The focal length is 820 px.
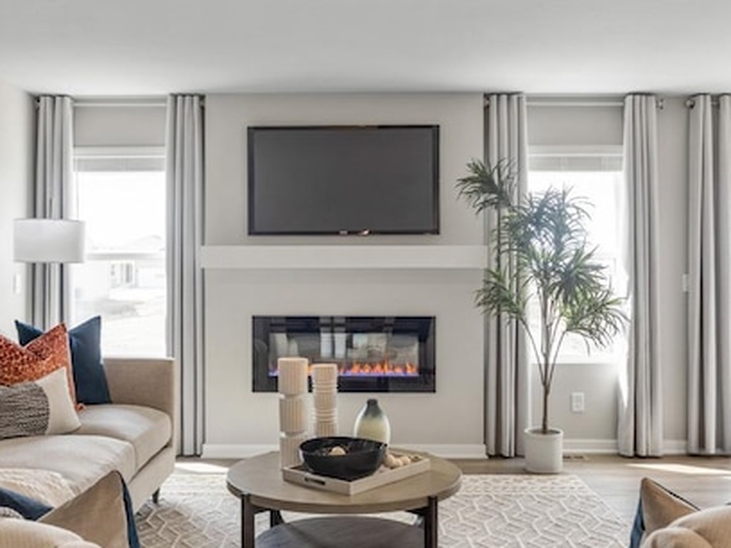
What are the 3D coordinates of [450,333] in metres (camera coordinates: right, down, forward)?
(0.57, 0.40, 5.53)

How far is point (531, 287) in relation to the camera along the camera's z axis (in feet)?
18.5

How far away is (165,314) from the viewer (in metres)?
5.59

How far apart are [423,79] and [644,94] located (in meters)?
1.59

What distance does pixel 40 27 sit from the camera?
3897mm

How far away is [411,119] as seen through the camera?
5.53m

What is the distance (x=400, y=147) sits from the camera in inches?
216

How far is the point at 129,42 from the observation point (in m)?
4.18

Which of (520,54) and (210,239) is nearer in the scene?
(520,54)

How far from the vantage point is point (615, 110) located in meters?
5.75

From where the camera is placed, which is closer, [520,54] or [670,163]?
[520,54]

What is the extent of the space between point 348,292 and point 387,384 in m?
0.67

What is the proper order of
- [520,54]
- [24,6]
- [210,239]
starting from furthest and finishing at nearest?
[210,239] → [520,54] → [24,6]

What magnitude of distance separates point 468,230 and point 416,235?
352 mm

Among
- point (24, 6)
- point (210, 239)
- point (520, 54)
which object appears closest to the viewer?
point (24, 6)

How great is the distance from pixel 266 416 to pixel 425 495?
272 centimetres

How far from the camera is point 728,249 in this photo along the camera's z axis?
5.62 meters

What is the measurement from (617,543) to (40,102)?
4489mm

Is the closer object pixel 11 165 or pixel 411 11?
pixel 411 11

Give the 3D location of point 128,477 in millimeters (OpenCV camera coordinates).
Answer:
(-1048, 897, 3570)

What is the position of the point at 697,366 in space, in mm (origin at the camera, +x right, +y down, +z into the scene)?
(2231, 620, 5643)

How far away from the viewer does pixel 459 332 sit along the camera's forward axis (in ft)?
18.2

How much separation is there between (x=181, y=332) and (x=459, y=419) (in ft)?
6.44
